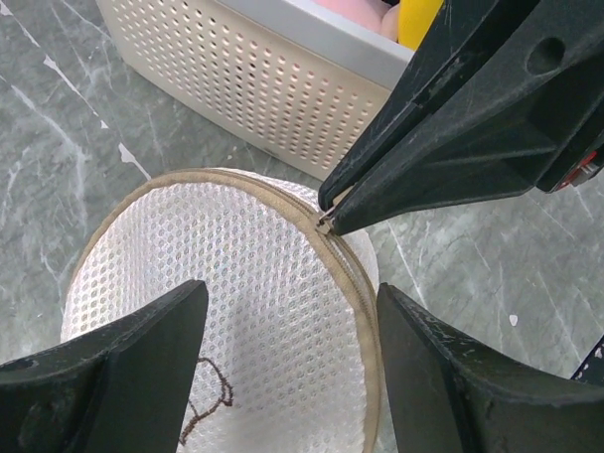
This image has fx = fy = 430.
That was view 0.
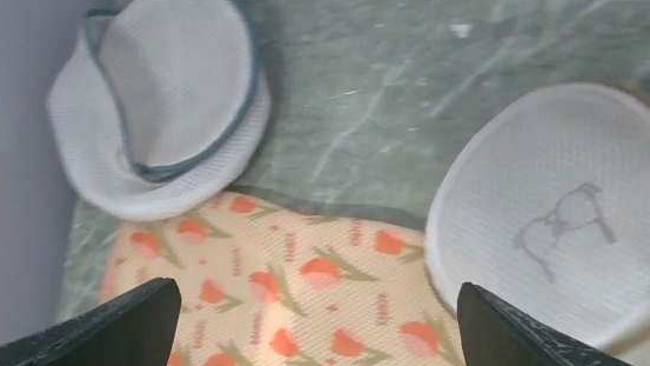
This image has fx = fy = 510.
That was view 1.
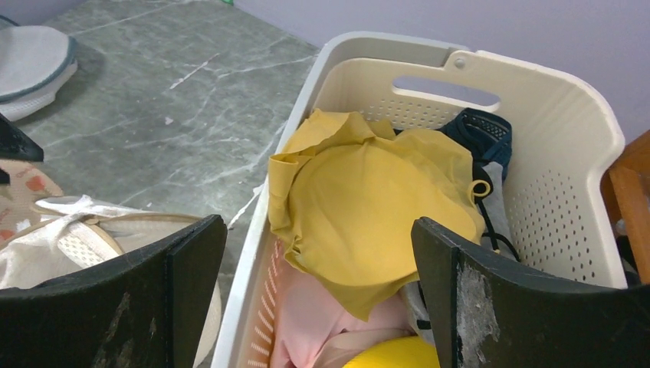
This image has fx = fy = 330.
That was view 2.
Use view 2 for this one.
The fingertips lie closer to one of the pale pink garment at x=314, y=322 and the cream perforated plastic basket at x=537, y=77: the pale pink garment.
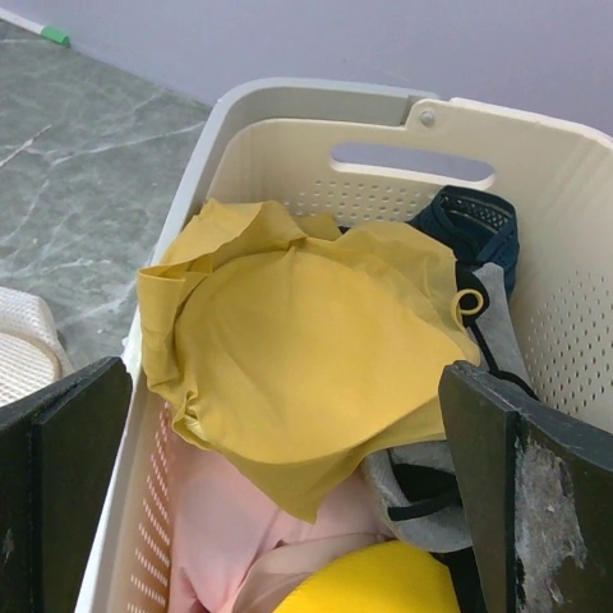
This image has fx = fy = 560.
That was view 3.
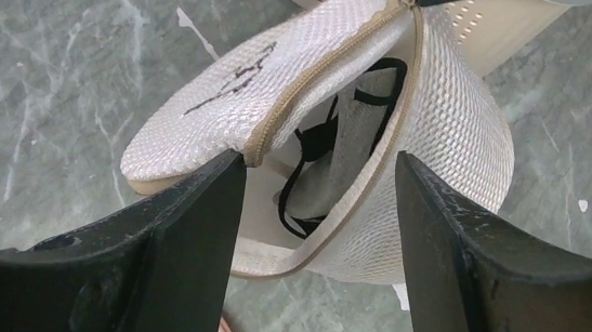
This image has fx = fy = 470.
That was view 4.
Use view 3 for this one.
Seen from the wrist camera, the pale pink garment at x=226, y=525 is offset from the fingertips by 0.030m left.
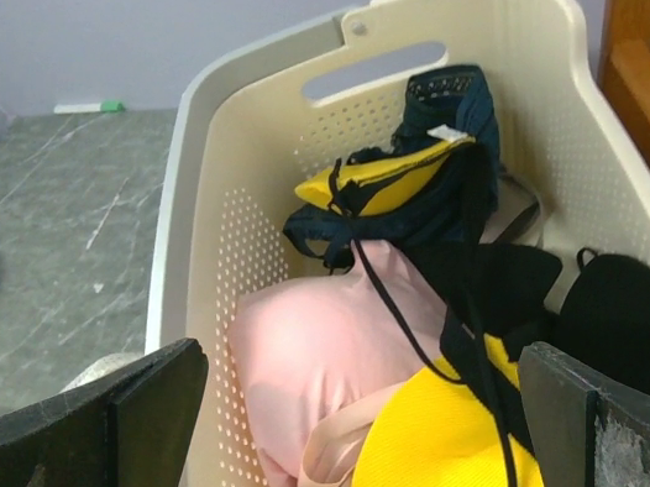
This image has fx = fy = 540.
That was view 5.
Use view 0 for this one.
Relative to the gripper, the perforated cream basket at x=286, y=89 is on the left.
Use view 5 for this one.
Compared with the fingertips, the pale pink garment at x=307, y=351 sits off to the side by 0.038m left.
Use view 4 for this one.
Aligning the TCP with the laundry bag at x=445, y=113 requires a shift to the right.
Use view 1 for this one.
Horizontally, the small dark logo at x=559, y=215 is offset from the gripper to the right.
